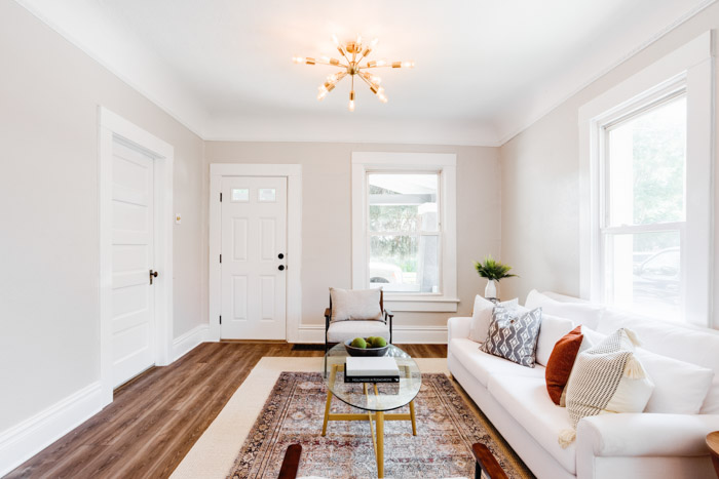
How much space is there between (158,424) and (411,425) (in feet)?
5.56

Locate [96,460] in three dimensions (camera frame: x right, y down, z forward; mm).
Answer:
(-1469, 1231, 1921)

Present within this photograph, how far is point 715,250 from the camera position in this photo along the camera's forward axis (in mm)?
1806

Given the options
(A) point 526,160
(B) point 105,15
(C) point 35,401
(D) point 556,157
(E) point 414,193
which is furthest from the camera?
(E) point 414,193

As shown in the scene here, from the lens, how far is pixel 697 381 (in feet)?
4.62

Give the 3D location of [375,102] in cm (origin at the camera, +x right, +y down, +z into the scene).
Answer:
(18, -154, 386)

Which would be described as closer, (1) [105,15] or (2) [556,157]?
(1) [105,15]

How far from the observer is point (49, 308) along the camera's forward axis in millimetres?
2074

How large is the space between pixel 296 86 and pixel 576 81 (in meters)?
2.54

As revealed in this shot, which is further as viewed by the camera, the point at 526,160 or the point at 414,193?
the point at 414,193

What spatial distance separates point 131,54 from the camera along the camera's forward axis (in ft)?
9.05

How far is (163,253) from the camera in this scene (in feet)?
11.0

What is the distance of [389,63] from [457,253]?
7.96 feet

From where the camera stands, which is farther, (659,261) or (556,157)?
(556,157)

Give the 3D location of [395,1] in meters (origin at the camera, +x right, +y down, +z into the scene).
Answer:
(0.24, -1.56, 2.25)

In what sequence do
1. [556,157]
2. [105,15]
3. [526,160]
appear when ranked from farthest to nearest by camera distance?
[526,160]
[556,157]
[105,15]

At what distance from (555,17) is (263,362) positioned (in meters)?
3.83

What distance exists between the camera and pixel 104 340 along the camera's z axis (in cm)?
251

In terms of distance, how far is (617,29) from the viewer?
2.39m

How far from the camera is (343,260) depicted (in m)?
4.33

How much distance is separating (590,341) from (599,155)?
1601 millimetres

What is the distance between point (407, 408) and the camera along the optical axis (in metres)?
2.52

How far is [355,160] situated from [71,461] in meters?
3.63
